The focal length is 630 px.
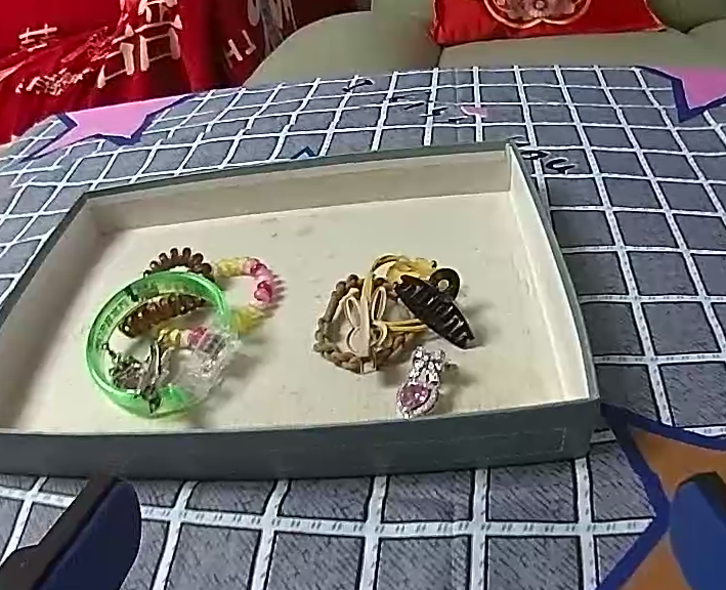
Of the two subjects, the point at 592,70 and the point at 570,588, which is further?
the point at 592,70

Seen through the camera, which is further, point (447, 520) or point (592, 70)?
point (592, 70)

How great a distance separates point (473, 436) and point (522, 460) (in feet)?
0.085

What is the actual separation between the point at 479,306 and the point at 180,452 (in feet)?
0.514

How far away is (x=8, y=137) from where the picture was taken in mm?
1086

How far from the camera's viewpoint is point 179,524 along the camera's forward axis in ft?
0.750

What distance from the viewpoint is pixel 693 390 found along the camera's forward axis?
0.245 metres

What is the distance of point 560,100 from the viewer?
49.4 cm

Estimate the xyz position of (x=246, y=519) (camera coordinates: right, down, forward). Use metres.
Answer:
(-0.045, 0.085, 0.227)

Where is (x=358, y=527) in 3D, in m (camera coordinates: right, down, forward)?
(-0.002, 0.085, 0.220)

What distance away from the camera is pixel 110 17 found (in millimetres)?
1453

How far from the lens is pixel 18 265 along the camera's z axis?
1.328ft

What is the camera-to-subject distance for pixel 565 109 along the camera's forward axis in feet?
1.578

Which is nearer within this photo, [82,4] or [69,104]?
[69,104]

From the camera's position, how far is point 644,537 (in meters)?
0.197

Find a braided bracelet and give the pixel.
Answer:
(341, 333)

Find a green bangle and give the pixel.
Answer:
(111, 343)

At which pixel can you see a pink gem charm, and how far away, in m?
(423,384), 0.262 m

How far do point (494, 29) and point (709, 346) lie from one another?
85.6 centimetres

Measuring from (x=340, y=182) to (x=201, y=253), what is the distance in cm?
9.6

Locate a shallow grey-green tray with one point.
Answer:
(267, 449)
